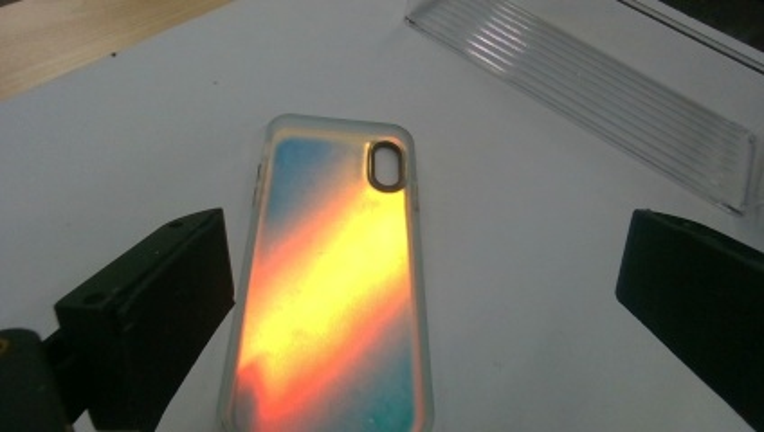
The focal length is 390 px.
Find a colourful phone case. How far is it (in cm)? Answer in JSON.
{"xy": [334, 279], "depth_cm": 16.8}
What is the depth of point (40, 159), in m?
0.173
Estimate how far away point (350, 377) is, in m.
0.149
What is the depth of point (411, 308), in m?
0.167
